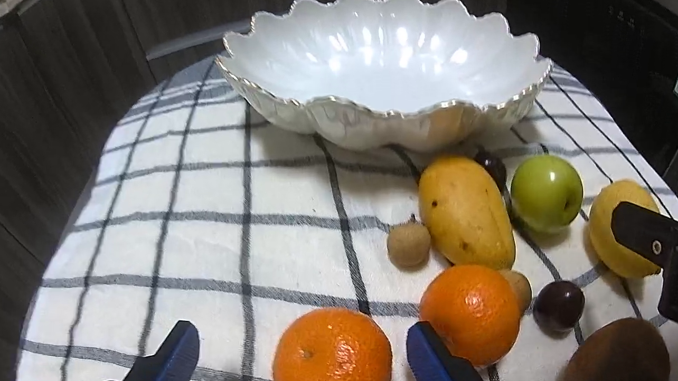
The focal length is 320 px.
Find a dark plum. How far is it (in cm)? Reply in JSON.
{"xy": [558, 306], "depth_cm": 11.7}
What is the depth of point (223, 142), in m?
0.259
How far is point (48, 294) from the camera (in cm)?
18.9
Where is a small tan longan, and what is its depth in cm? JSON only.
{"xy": [408, 244], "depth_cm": 15.6}
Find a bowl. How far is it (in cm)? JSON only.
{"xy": [379, 64], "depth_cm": 30.4}
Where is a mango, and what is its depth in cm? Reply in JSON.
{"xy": [465, 210], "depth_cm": 14.6}
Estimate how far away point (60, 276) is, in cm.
19.8
